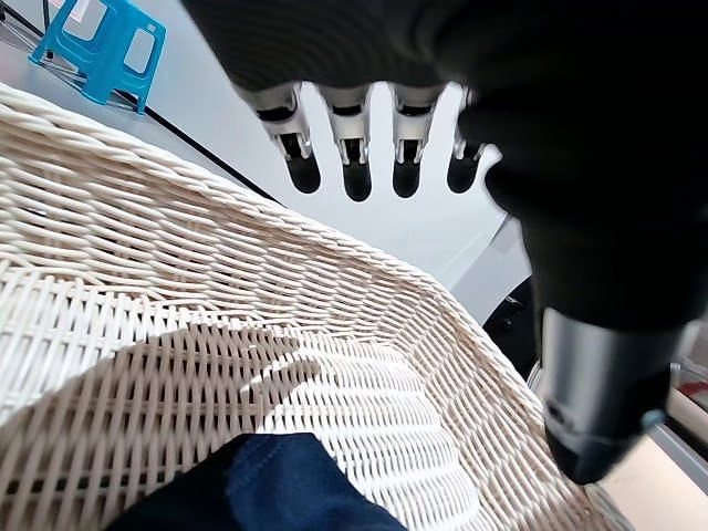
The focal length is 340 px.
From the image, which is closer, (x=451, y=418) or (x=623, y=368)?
(x=623, y=368)

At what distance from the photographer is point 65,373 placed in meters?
0.125

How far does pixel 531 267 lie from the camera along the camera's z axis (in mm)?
67

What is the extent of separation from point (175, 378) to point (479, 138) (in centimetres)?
15.4

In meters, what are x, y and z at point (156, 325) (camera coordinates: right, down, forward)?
(-0.100, 0.020, 0.168)

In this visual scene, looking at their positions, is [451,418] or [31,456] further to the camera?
[451,418]

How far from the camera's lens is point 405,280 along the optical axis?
265 mm

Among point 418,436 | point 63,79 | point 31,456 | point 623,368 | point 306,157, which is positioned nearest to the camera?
point 623,368

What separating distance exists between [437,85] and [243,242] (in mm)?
136

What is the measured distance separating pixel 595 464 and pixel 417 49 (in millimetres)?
99

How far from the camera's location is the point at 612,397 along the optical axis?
0.229 feet

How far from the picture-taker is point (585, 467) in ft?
0.278

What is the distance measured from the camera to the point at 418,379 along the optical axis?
0.921 ft

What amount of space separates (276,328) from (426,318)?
0.428 ft

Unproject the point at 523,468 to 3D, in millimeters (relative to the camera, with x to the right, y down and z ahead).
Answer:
(104, 119, 224)

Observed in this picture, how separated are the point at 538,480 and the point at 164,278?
249 mm

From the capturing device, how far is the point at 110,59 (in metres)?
1.186

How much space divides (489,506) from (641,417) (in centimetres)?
18.8

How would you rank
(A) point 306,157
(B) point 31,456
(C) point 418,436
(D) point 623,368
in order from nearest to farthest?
(D) point 623,368, (B) point 31,456, (A) point 306,157, (C) point 418,436

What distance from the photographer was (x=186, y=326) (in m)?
0.180

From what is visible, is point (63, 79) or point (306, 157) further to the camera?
point (63, 79)

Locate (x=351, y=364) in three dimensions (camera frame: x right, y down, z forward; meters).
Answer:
(-0.007, 0.056, 0.241)

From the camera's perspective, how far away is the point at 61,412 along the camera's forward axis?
11.3cm
